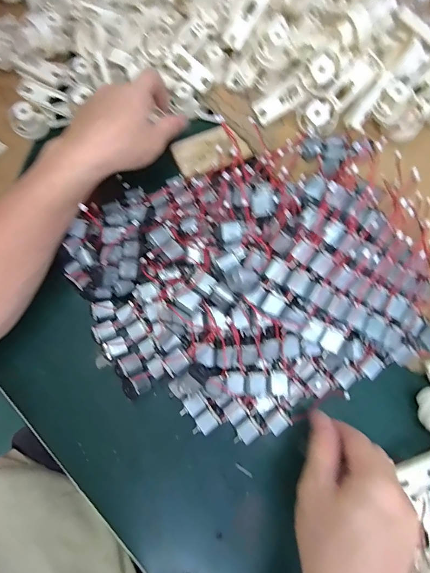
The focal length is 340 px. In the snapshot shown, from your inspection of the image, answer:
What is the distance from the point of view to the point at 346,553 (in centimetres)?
20.1

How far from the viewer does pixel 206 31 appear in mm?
373

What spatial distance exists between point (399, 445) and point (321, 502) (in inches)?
5.73

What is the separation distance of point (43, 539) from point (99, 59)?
503 millimetres

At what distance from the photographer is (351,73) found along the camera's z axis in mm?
347

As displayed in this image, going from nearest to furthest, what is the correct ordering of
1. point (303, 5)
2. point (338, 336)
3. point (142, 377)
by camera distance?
point (338, 336) → point (142, 377) → point (303, 5)

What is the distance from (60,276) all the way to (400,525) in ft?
1.11

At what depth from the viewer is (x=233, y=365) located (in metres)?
0.30

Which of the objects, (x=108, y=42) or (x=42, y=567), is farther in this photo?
(x=108, y=42)

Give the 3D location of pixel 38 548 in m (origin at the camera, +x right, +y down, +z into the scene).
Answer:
(-0.162, 0.240, 0.314)

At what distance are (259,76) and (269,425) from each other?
370 mm

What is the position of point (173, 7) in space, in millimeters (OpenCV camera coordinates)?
(-49, -331, 398)

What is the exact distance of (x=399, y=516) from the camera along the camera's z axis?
0.692 feet

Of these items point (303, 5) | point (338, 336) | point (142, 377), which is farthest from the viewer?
point (303, 5)

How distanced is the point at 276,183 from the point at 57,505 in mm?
391

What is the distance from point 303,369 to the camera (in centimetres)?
32.1

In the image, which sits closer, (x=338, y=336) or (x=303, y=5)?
(x=338, y=336)

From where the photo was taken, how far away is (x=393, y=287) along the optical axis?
30.1 centimetres

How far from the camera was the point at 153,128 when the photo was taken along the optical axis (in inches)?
12.68

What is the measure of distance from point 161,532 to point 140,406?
0.11m

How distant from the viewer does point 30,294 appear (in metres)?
0.31

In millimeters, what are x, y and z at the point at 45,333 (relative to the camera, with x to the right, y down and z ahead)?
(-171, 47, 345)

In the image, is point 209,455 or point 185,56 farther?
point 185,56
